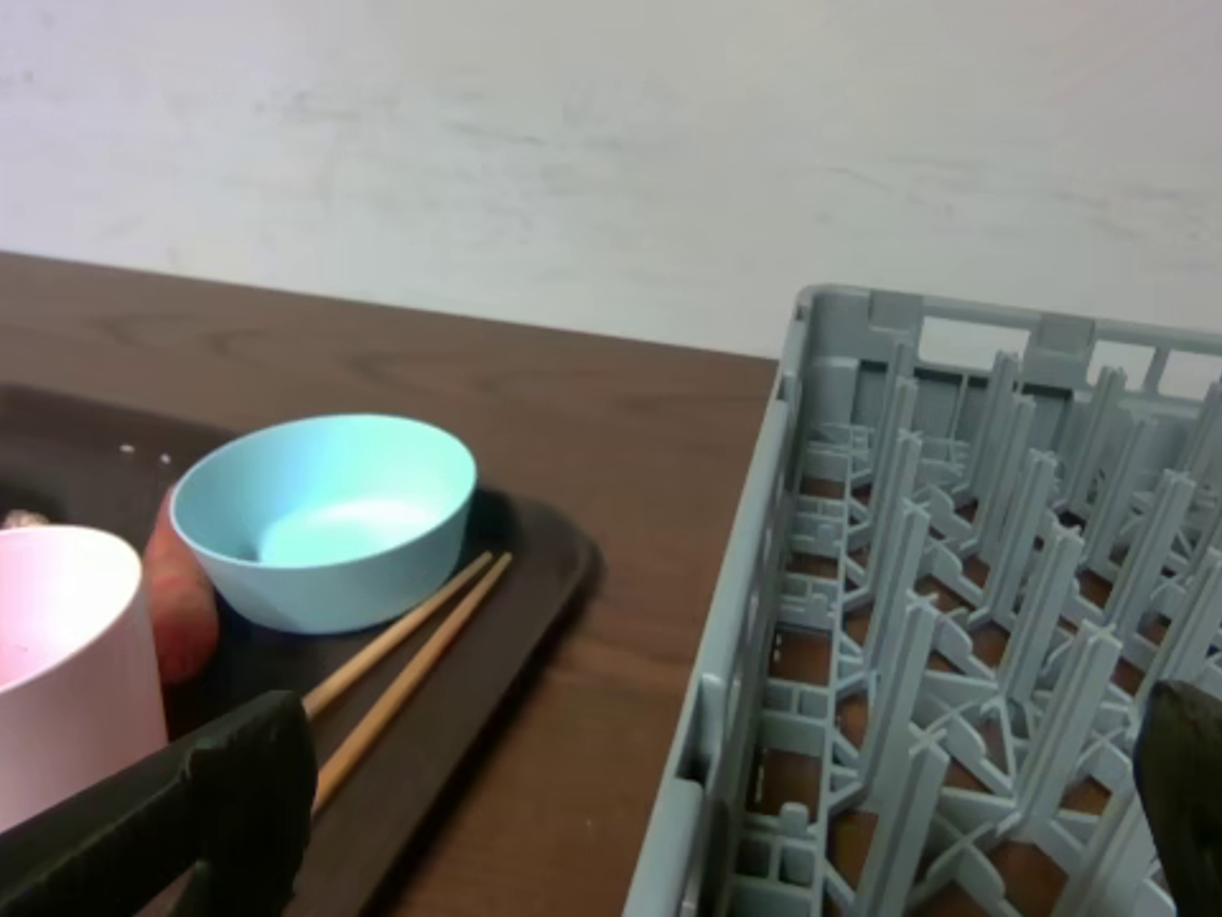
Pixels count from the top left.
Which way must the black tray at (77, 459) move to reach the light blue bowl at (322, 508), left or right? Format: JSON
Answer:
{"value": "right"}
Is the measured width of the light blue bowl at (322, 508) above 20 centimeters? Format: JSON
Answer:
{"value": false}
